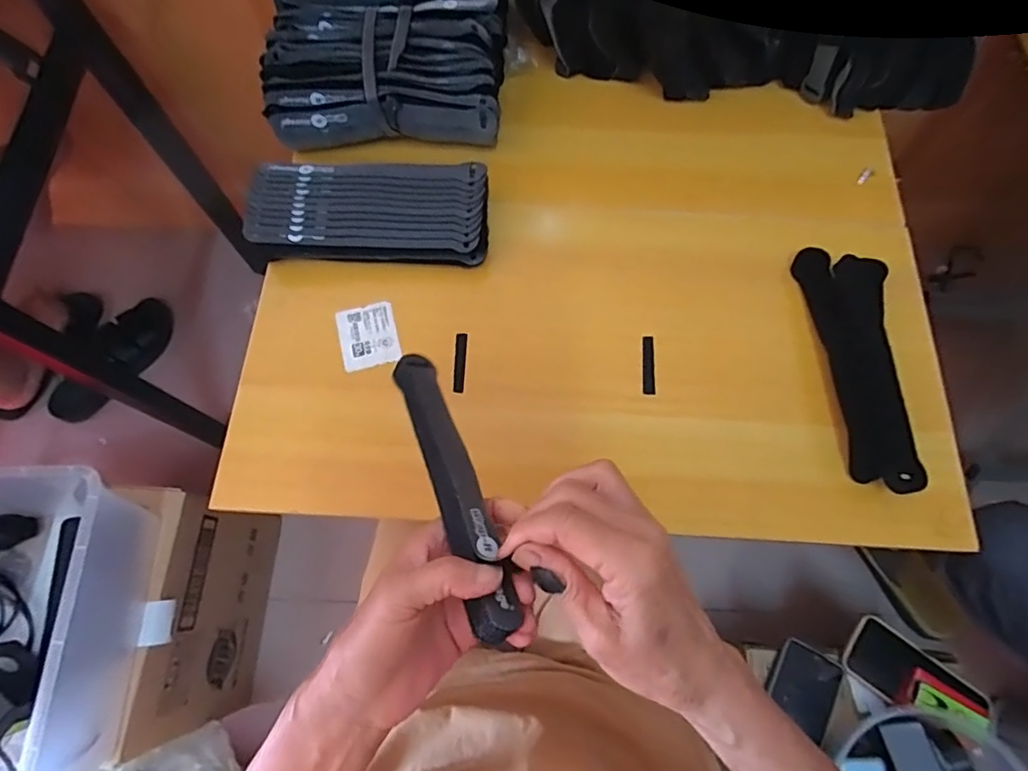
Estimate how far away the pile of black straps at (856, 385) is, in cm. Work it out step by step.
Edge pixels: (825, 250), (896, 493)
Physical size ≈ 21.1 cm
Apparent size = √((896 - 825)² + (493 - 250)²) = 253 px
Focal length ≈ 540 px
Distance from the camera = focal length × physical size / apparent size = 540 × 21.1 / 253 = 45.0 cm
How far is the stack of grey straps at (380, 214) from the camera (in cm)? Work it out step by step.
Edge pixels: (244, 214), (487, 214)
Physical size ≈ 21.9 cm
Apparent size = 487 - 244 = 243 px
Distance from the camera = focal length × physical size / apparent size = 540 × 21.9 / 243 = 48.7 cm
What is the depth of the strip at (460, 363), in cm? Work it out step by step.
Edge pixels: (462, 332), (457, 393)
Physical size ≈ 5.2 cm
Apparent size = √((462 - 457)² + (393 - 332)²) = 61 px
Distance from the camera = focal length × physical size / apparent size = 540 × 5.2 / 61 = 46.0 cm
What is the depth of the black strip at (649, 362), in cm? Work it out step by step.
Edge pixels: (646, 335), (649, 395)
Physical size ≈ 5.1 cm
Apparent size = √((649 - 646)² + (395 - 335)²) = 60 px
Distance from the camera = focal length × physical size / apparent size = 540 × 5.1 / 60 = 45.9 cm
